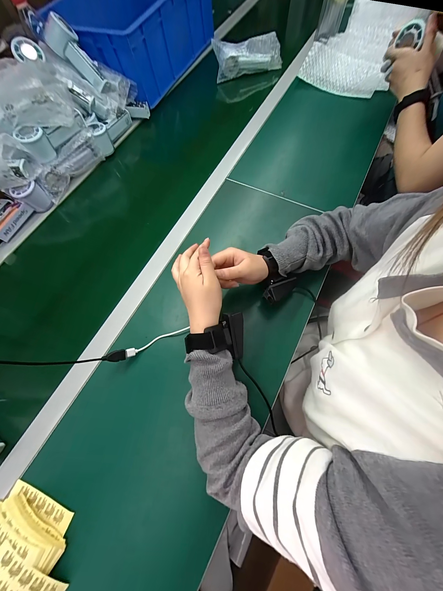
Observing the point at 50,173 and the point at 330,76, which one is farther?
the point at 330,76

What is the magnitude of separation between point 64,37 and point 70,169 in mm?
324

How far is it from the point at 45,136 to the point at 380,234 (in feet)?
2.303

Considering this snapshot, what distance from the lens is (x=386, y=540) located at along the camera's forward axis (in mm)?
132

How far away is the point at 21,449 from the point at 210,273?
456 millimetres

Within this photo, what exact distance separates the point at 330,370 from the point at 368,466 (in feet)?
0.344

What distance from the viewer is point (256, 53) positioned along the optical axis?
65.2 centimetres

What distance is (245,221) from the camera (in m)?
0.491

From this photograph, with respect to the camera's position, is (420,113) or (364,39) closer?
(420,113)

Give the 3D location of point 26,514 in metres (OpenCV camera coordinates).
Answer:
(-0.276, 0.311, 0.306)

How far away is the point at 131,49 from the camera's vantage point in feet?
1.878

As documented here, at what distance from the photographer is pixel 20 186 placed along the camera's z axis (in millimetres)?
481

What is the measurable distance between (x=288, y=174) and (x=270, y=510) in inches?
33.68

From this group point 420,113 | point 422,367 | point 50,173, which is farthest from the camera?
point 50,173

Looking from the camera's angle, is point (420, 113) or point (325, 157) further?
point (325, 157)

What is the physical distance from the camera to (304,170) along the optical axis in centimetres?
75.8

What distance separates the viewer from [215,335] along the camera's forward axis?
28.5 cm

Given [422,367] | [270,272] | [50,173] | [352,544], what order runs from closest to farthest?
[352,544] < [422,367] < [270,272] < [50,173]

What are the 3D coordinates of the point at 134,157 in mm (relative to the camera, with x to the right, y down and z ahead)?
(-290, -457, 716)

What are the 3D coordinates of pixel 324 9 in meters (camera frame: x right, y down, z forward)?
(0.255, -0.708, 0.534)

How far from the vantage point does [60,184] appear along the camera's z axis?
20.90 inches

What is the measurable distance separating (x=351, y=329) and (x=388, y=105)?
712 millimetres

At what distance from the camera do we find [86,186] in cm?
59.5
